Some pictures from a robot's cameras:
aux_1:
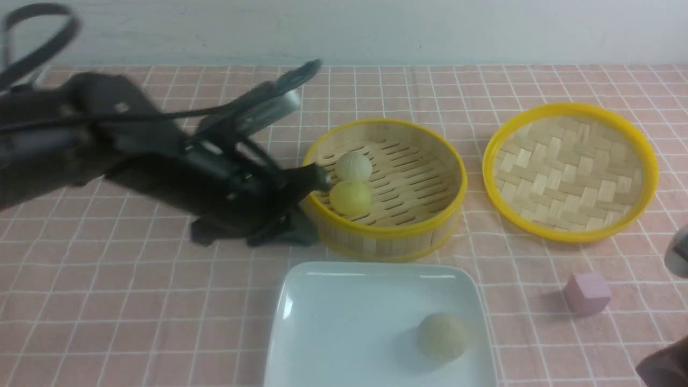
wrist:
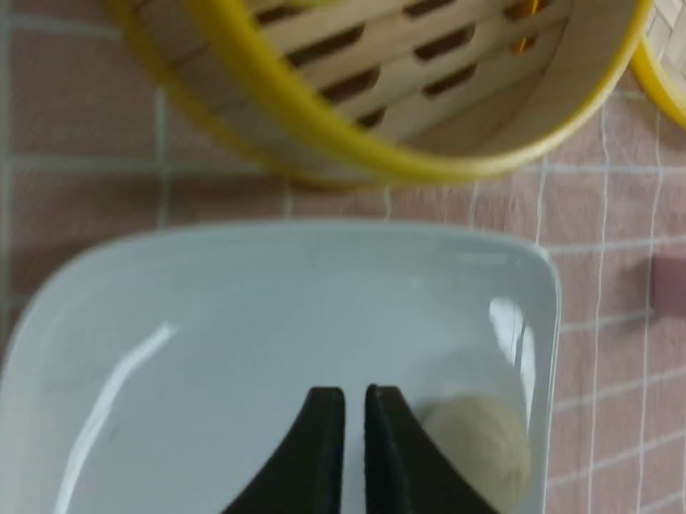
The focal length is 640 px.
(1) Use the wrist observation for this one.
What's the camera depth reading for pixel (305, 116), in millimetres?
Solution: 186
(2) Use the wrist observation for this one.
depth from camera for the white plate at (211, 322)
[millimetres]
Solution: 228
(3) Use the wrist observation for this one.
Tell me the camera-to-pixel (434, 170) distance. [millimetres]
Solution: 210
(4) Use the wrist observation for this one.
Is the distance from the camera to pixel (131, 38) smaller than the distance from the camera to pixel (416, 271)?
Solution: yes
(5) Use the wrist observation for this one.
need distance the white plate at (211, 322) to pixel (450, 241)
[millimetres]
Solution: 111
